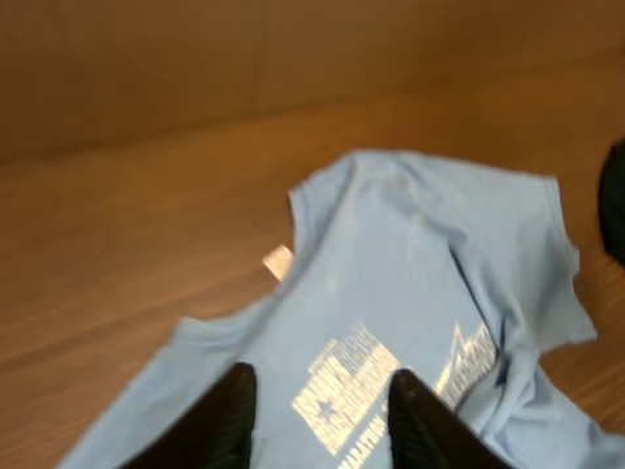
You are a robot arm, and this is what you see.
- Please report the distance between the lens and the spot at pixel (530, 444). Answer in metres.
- 0.350 m.
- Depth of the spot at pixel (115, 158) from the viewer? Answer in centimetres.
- 38.1 cm.
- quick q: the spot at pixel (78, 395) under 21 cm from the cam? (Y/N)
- N.
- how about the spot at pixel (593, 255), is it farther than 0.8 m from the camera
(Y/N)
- N.
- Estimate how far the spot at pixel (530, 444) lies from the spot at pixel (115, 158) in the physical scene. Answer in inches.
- 17.2 in.
